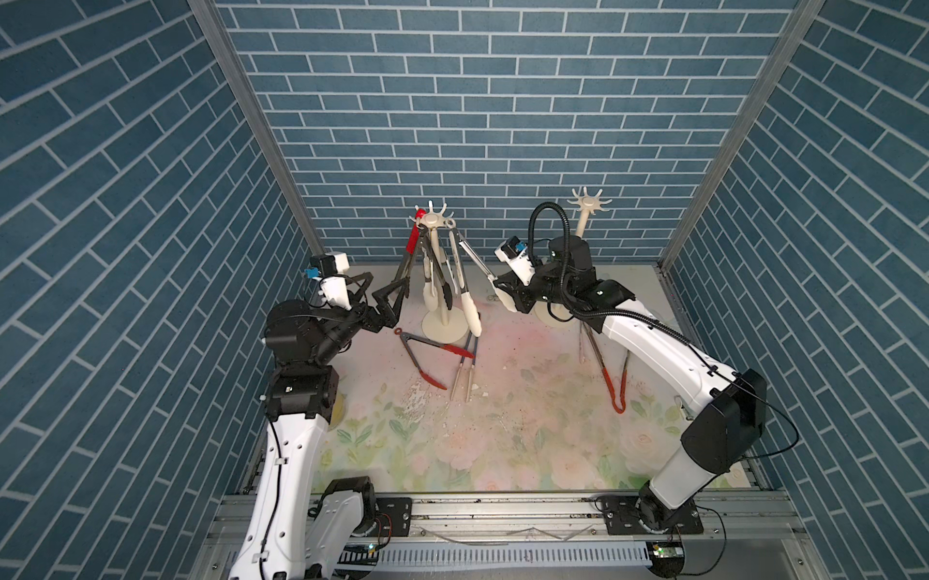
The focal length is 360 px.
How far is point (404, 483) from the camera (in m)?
0.799
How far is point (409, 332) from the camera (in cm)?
105.5
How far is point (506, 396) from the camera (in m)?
0.930
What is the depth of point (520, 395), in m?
0.933
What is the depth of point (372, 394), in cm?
93.3
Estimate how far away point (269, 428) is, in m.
0.461
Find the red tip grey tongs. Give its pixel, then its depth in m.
(458, 351), 1.002 m
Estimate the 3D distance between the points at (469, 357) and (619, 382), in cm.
40.8
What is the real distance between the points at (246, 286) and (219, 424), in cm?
30.9
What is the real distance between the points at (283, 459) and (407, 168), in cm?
78.9
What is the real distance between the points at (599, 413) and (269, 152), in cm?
108.3
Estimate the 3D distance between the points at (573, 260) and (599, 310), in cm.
9.2
